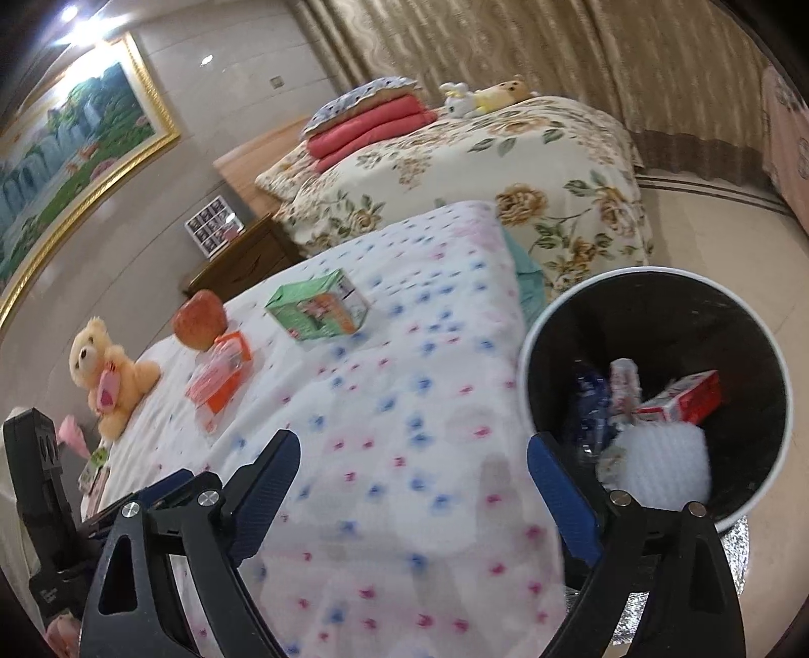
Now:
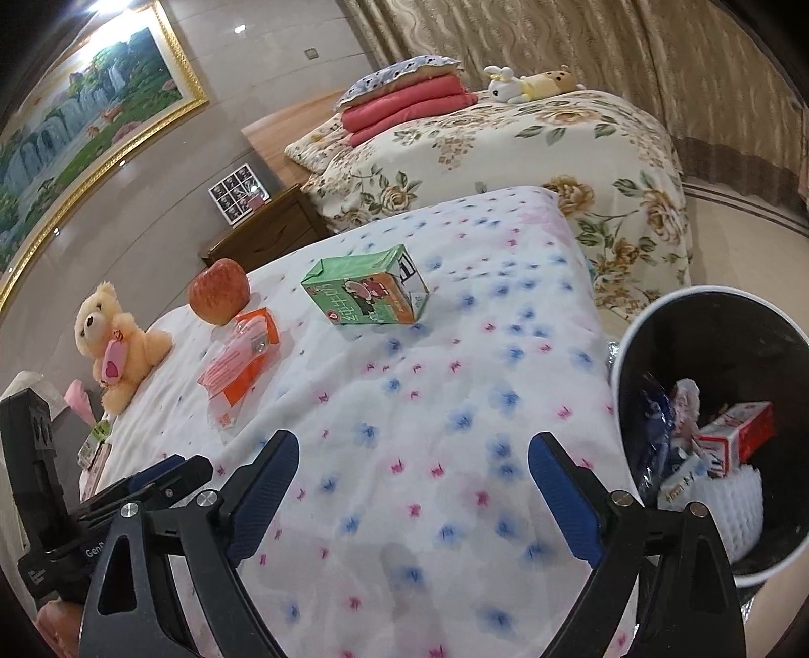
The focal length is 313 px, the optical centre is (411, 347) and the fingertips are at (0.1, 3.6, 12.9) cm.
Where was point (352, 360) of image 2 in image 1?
[307, 367]
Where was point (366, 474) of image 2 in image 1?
[316, 458]
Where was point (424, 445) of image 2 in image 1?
[357, 426]
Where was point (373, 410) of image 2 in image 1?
[322, 404]
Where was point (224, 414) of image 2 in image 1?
[208, 422]
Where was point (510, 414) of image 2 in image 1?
[425, 395]
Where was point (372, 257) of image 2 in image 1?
[320, 281]
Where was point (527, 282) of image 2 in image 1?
[446, 288]
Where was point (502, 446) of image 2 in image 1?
[417, 420]
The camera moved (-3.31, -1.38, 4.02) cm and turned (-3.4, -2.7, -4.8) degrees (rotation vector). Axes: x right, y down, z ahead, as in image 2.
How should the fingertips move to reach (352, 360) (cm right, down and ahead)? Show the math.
In image 1: (307, 367)
Lens distortion: too large to triangulate
Depth by eye: about 20.8 cm
Right of the camera = (x - centre x) * depth / focal length = (352 - 411) * 20.8 / 313 = -3.9 cm
Down from the camera = (y - centre y) * depth / focal length = (360 - 347) * 20.8 / 313 = 0.9 cm
Offset = (right, down, depth) - fingertips = (-3.9, 0.9, 20.8) - (0.1, 3.6, 12.9) = (-4.0, -2.7, 7.9) cm
Between the fingers? no
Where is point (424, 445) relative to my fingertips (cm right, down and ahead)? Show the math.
In image 1: (357, 426)
Lens distortion: small
Corrected for the turn = (357, 426) rotated by (3.4, 2.7, 4.8) degrees = (367, 402)
Disparity in x = 367 - 424 = -57 px
Pixels from centre = 367 - 411 = -44 px
Depth = (focal length * move right - pixels from centre * move ahead) / disparity = (313 * (-3.31) - (-44) * 4.02) / (-57) = (-1036.03 - (-176.88)) / (-57) = -859.15 / (-57) = 15.1 cm
Right of the camera: about 0.7 cm
Down from the camera: about 4.9 cm
Offset = (right, down, depth) - fingertips = (0.7, 4.9, 15.1) - (0.1, 3.6, 12.9) = (0.6, 1.3, 2.2) cm
Between the fingers? no
